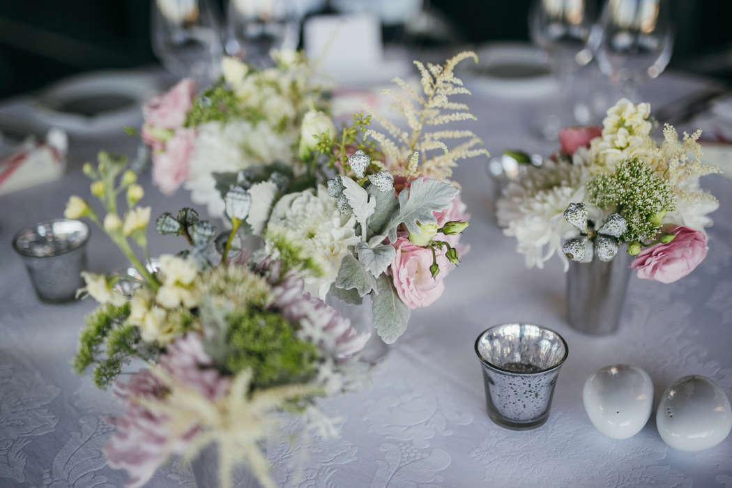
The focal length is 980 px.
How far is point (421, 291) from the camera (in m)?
0.68
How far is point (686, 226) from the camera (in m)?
0.70
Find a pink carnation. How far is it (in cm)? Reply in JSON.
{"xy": [672, 256], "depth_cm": 69.2}
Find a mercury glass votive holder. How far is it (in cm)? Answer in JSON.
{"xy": [520, 372], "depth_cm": 65.9}
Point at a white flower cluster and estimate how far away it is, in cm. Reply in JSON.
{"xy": [601, 156], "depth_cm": 72.8}
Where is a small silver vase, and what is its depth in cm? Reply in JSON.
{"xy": [597, 294], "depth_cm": 76.6}
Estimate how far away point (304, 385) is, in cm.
56.6
